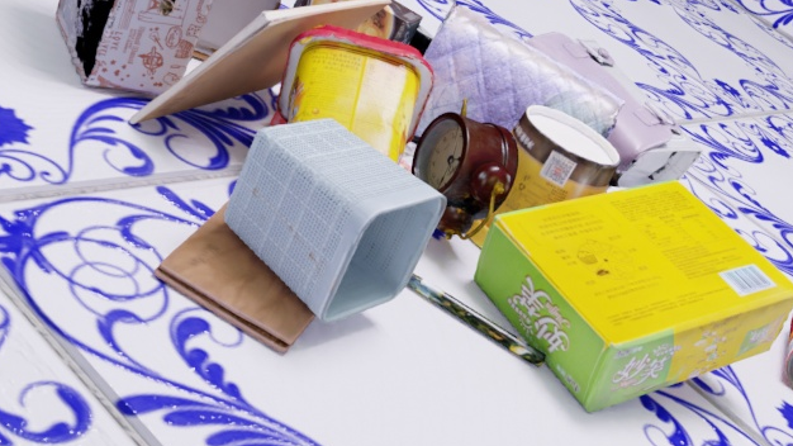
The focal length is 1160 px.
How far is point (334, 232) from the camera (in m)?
0.73
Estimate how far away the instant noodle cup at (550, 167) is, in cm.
101.9
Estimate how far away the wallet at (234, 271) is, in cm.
77.3
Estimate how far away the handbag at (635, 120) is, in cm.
130.7
